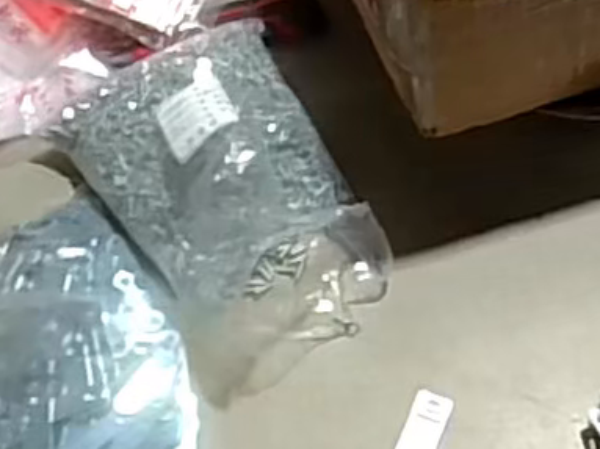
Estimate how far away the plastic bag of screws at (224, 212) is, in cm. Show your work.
Edge pixels: (148, 57), (314, 348)
Real size ~ 20.3 cm
Apparent size = sqrt((314 - 148)**2 + (348 - 57)**2) = 335 px
Focal length ~ 990 px
Distance = focal length * real size / apparent size = 990 * 20.3 / 335 = 60.0 cm
